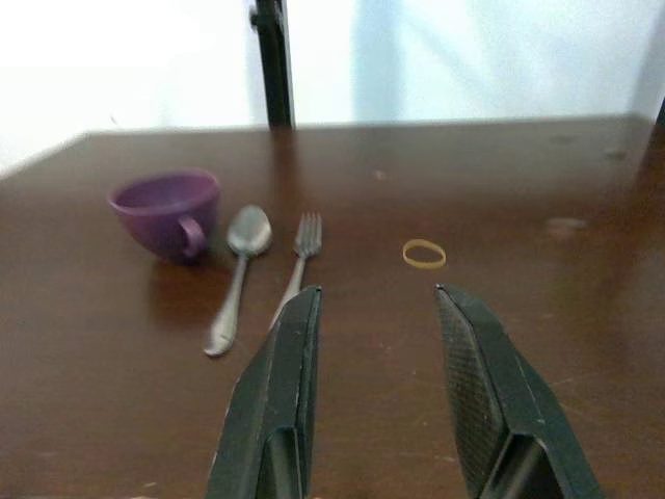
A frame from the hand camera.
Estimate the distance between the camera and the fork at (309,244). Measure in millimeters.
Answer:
397
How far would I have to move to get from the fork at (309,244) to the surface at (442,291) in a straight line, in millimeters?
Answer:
301
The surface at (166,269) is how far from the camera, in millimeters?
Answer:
378
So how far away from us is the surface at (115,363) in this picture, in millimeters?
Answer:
289
